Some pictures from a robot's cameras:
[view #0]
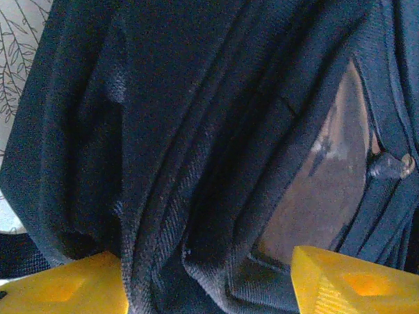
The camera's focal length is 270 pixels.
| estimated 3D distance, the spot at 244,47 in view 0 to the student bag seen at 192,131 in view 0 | 2.9 centimetres |
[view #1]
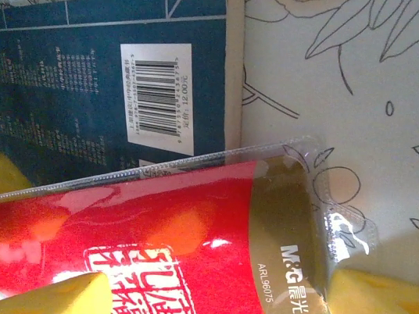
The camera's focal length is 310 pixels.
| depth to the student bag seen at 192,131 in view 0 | 6.9 centimetres |
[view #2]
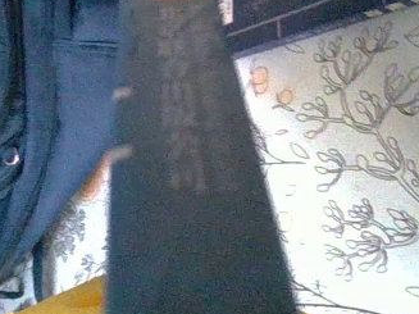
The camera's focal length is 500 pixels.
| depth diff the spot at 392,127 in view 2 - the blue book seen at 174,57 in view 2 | 12.9 centimetres |
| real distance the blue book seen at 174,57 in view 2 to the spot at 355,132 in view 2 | 15.3 centimetres |
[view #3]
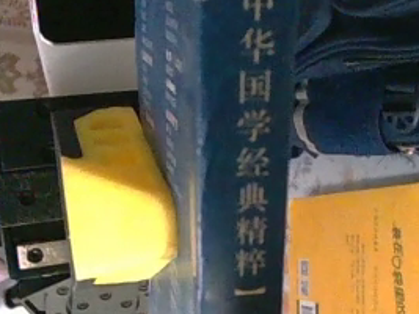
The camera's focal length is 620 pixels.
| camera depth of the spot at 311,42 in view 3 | 39.4 centimetres |
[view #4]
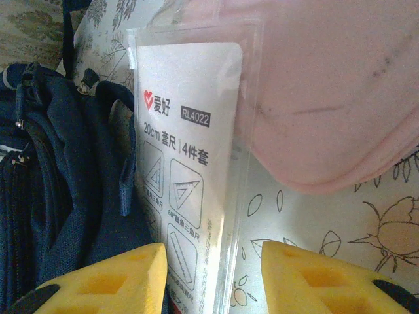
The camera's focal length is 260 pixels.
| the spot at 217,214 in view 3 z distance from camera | 6.2 centimetres |
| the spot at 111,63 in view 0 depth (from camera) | 7.6 centimetres |
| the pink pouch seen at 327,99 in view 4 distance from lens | 8.8 centimetres |
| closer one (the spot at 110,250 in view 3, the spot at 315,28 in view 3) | The spot at 110,250 in view 3 |
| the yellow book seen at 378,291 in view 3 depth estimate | 41.8 centimetres |
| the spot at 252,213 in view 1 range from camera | 8.4 centimetres |
